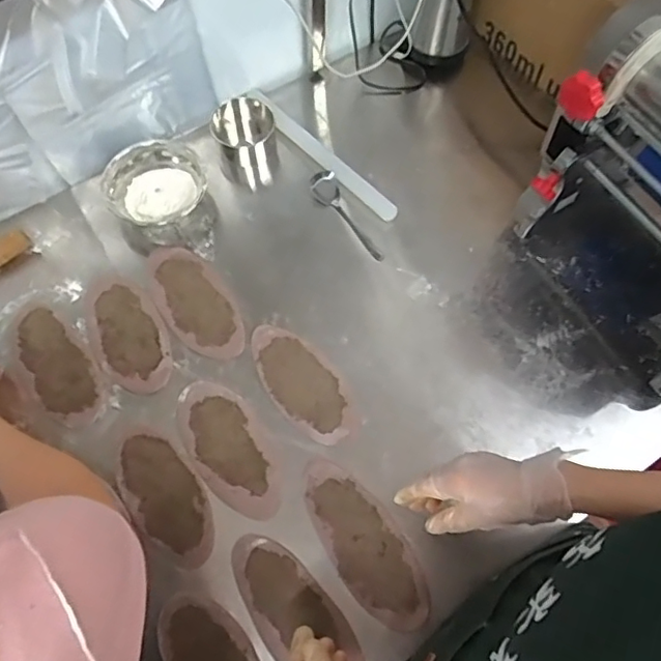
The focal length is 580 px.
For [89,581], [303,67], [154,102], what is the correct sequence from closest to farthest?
[89,581] → [154,102] → [303,67]

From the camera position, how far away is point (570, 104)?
57.3 cm

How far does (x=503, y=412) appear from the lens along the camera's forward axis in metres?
0.747

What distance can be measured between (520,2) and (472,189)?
28.6 centimetres

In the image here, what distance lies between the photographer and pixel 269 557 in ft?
2.213

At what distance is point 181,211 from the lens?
2.715 ft

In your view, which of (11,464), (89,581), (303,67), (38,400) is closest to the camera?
(89,581)

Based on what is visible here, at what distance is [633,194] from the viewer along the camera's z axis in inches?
28.28

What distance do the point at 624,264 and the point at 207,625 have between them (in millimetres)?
729

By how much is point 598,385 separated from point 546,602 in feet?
1.521

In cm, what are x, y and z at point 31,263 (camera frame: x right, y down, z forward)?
(-42.4, -9.5, 82.1)

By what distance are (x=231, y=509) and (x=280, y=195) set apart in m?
0.454

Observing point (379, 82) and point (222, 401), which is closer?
point (222, 401)

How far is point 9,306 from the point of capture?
31.28 inches

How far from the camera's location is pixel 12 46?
66.7cm

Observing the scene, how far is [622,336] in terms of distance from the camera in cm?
79.6

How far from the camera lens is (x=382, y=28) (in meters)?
0.981

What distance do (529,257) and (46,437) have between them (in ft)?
2.293

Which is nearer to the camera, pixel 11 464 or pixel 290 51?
pixel 11 464

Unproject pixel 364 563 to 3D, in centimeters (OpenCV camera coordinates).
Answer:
(3.9, 27.1, 67.5)

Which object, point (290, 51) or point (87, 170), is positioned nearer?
point (87, 170)

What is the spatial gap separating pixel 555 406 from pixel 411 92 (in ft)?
1.848

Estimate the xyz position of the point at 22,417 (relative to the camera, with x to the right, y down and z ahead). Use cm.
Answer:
(-39.0, 10.9, 73.3)
